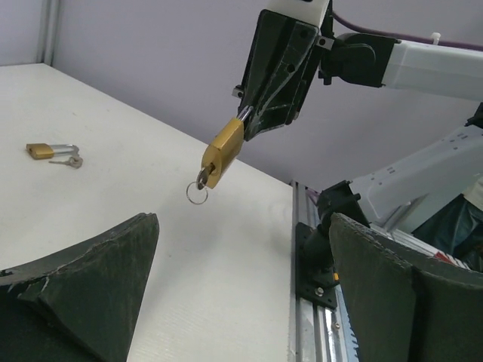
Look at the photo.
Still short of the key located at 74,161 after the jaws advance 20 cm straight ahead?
Yes.
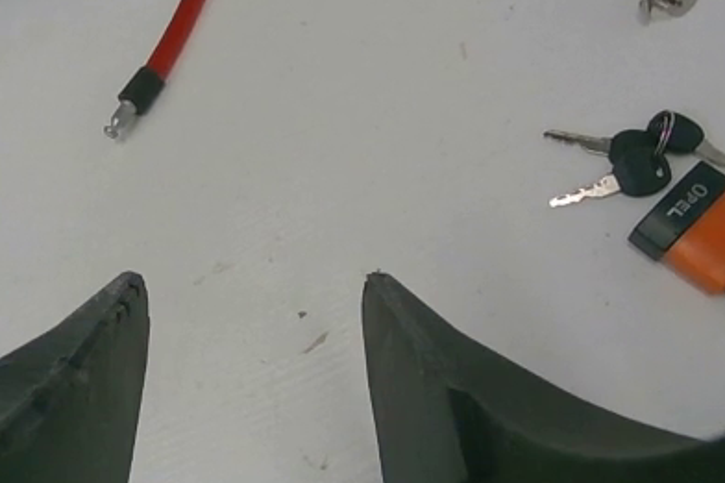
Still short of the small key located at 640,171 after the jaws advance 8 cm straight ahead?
Yes.
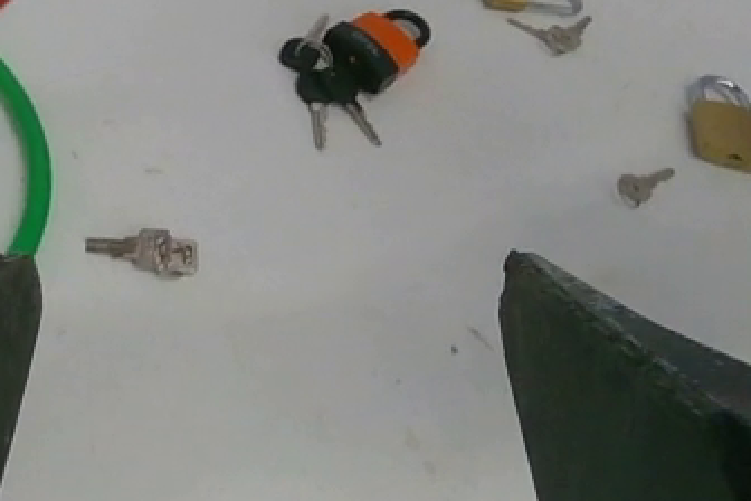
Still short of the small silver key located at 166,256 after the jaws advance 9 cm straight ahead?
Yes.
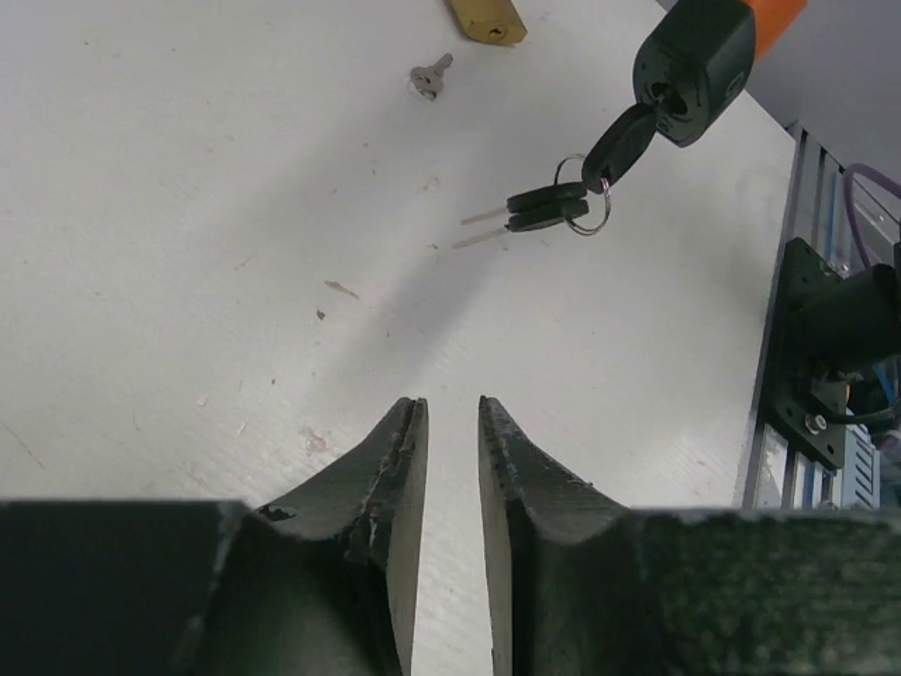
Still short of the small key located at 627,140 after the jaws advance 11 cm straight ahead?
No.
